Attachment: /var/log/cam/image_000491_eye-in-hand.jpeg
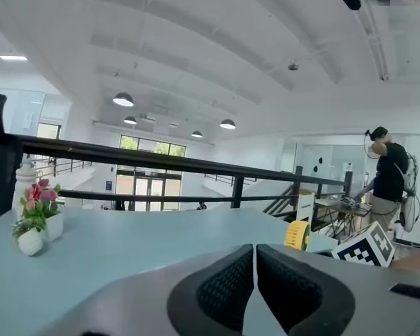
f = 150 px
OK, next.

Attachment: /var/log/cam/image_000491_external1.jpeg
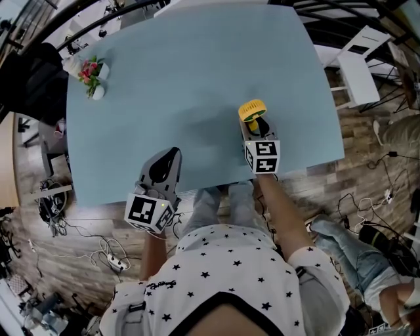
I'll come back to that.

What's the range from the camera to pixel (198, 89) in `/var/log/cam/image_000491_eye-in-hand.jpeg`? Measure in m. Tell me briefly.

Close to 4.73 meters.

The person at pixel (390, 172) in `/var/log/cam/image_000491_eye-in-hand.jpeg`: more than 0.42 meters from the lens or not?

Yes

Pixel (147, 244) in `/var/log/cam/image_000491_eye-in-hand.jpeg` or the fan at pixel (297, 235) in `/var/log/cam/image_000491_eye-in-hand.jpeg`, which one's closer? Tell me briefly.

Closer: the fan at pixel (297, 235) in `/var/log/cam/image_000491_eye-in-hand.jpeg`

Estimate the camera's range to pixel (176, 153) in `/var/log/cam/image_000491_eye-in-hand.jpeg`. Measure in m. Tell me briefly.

I'd say 7.07 meters.

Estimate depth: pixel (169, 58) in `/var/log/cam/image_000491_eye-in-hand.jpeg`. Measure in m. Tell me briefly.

It's roughly 3.48 meters from the lens.

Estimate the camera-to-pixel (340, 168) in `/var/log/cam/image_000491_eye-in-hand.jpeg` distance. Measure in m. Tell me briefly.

Around 3.71 meters.

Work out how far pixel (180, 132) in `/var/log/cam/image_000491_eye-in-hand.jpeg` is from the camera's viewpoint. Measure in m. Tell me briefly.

Looks like 6.75 meters.

